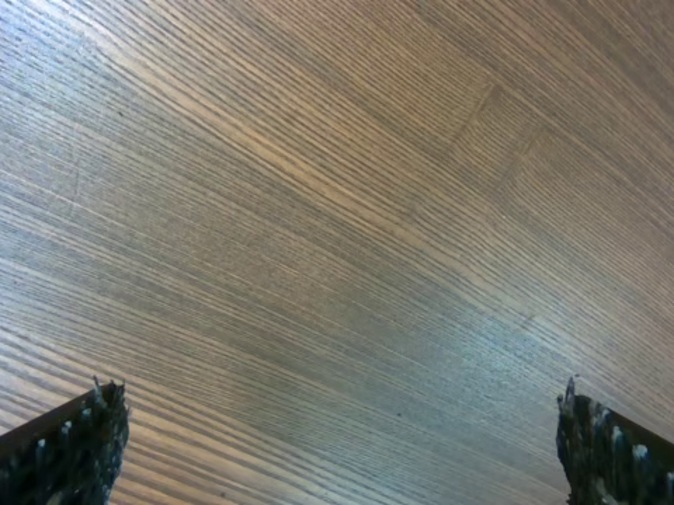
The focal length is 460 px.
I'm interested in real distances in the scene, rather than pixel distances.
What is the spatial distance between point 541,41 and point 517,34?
0.57 inches

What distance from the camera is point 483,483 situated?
0.29 m

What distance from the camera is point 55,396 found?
218mm

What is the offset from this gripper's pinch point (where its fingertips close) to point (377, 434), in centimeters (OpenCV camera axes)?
(2.2, 7.2, 16.9)

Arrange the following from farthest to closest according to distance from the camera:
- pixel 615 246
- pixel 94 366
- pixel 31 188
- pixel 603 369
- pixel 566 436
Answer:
pixel 603 369 > pixel 615 246 > pixel 94 366 > pixel 31 188 > pixel 566 436

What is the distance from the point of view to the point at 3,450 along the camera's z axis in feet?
0.21

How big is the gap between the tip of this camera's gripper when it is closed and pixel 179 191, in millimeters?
149

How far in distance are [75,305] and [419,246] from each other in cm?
16.9

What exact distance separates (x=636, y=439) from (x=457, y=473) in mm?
241

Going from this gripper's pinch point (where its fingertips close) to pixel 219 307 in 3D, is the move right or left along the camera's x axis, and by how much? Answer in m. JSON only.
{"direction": "left", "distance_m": 0.059}

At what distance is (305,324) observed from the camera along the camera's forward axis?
238 millimetres

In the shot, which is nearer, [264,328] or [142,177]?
[142,177]

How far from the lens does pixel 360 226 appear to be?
0.23 meters

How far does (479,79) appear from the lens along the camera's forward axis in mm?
228

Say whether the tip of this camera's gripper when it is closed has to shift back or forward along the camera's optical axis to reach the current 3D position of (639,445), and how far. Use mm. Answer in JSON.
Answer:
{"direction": "back", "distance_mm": 25}

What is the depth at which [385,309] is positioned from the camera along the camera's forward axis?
9.69 inches

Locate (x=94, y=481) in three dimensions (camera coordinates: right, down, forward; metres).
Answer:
(-0.045, 0.043, 0.085)

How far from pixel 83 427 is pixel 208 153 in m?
0.15

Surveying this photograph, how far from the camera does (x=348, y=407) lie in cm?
25.5

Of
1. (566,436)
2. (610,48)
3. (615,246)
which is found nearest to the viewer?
(566,436)

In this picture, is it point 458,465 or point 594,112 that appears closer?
point 594,112

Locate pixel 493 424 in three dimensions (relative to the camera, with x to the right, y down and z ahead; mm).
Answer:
(99, 108, 282)

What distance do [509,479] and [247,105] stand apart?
0.28m

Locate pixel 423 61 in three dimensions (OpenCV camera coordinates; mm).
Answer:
(42, -93, 220)

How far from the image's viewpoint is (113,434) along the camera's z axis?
9.1 centimetres

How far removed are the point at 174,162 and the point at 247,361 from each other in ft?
0.34
